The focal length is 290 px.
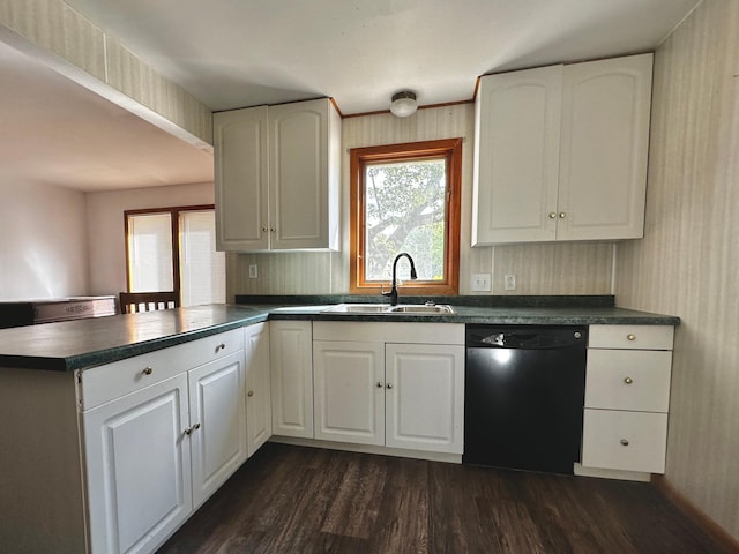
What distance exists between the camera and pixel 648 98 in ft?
5.19

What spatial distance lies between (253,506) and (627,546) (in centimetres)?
157

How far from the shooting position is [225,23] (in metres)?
1.37

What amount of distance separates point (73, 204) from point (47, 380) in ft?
15.1

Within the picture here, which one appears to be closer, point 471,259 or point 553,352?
point 553,352

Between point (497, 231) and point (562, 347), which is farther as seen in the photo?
point (497, 231)

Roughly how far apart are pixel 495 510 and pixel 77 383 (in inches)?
65.2

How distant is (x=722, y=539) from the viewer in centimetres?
116

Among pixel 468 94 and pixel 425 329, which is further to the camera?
pixel 468 94

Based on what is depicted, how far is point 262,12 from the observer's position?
131 centimetres

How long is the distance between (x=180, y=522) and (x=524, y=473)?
164 cm

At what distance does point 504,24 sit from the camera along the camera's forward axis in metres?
1.39

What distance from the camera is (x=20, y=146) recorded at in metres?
2.64

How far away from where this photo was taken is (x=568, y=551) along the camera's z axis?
44.6 inches

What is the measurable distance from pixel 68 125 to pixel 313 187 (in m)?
2.07

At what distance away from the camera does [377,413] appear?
168 cm

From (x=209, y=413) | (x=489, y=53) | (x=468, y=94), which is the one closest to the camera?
(x=209, y=413)

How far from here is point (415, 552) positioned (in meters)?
1.12

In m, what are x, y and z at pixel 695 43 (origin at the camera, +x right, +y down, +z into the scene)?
(1.47, -1.06, 1.33)

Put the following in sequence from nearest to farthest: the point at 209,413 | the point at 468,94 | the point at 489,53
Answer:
the point at 209,413 < the point at 489,53 < the point at 468,94

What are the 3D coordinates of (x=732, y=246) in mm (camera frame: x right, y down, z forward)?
(1406, -118, 1137)

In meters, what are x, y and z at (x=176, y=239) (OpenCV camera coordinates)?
(-2.55, -0.49, 3.87)

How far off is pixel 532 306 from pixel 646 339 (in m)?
0.59
